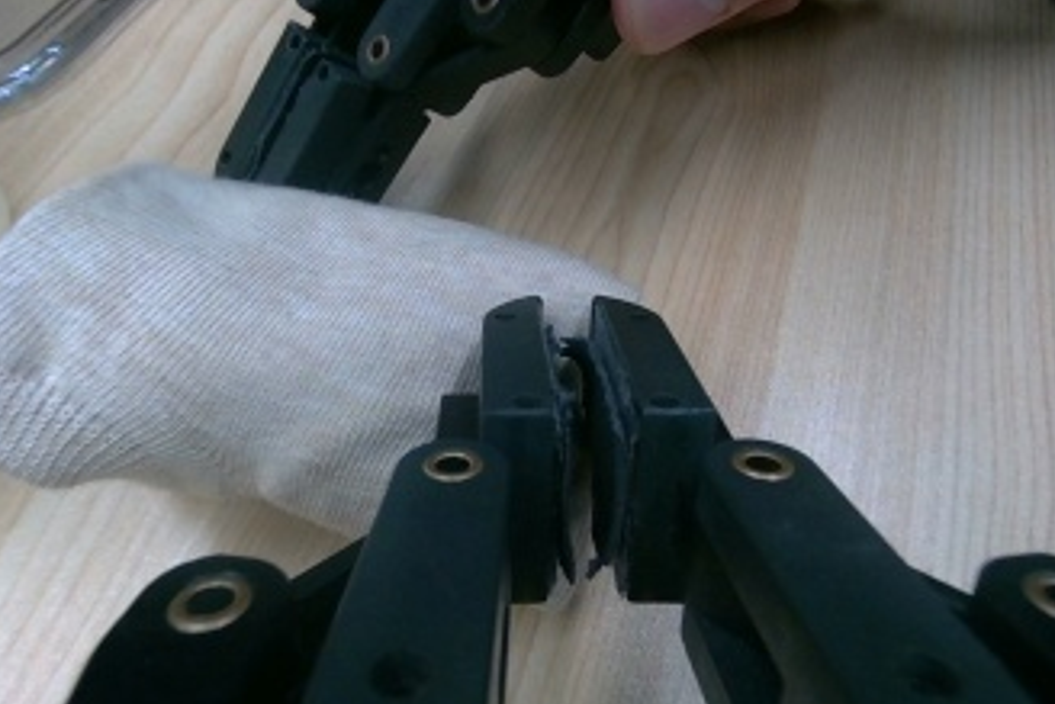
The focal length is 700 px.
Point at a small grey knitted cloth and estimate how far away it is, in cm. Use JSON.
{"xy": [217, 329], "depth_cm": 9.6}
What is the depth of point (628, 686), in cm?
10.7
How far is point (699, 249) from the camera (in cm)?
15.1
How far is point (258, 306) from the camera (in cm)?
9.8
